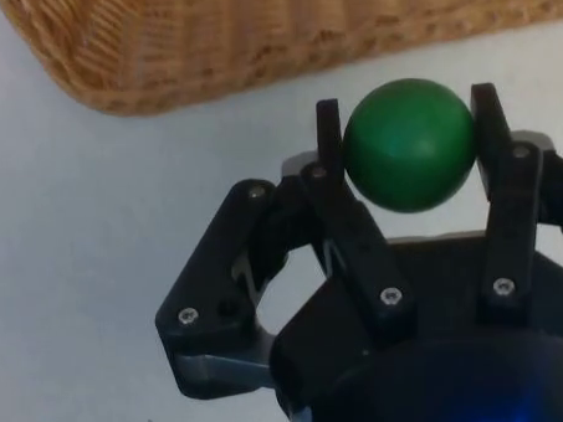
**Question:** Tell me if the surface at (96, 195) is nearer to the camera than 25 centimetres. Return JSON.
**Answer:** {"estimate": false}

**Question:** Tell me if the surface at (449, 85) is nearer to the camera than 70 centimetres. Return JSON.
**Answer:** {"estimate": true}

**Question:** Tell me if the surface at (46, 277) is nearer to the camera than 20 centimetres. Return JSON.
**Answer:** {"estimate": false}

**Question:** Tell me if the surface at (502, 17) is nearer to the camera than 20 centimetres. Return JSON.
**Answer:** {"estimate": false}

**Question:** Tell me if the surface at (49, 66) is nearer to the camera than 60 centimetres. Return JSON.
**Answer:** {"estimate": true}

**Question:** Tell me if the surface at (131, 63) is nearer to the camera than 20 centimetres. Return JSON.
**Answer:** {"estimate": false}

